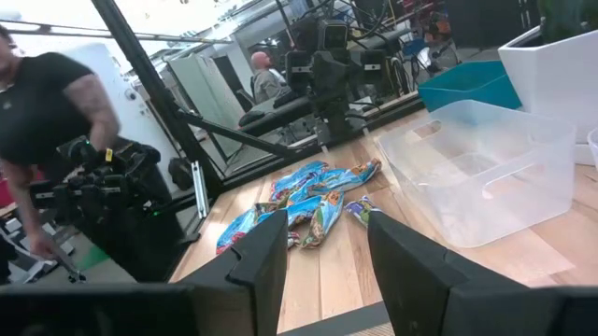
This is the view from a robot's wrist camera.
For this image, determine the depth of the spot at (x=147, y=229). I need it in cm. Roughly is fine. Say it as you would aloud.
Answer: Eighty-four centimetres
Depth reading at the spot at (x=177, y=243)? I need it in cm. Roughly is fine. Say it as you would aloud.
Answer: Sixty-three centimetres
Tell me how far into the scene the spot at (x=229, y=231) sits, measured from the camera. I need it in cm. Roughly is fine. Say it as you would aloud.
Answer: Fifty-three centimetres
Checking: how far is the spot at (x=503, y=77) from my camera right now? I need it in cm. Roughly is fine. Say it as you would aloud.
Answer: Forty-eight centimetres
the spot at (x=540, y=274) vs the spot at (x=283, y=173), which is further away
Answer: The spot at (x=283, y=173)
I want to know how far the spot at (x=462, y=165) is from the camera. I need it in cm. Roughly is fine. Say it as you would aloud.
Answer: Forty-three centimetres
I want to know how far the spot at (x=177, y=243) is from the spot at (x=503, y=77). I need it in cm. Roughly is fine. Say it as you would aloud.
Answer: Sixty-eight centimetres
